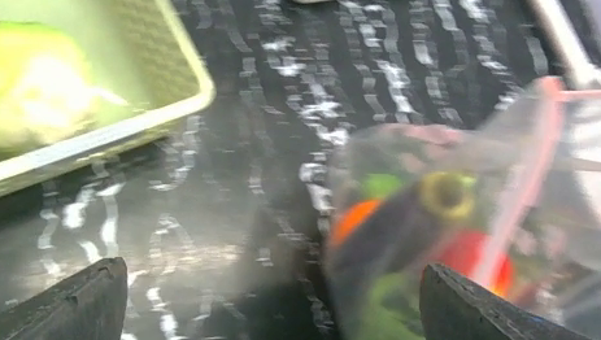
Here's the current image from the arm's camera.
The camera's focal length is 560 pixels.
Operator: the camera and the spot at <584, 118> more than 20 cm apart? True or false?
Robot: true
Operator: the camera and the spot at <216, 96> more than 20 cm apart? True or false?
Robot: true
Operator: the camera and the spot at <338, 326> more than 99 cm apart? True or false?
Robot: false
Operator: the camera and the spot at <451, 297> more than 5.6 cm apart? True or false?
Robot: true
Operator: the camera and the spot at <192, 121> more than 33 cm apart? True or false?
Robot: true
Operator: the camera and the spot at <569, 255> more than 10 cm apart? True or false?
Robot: true
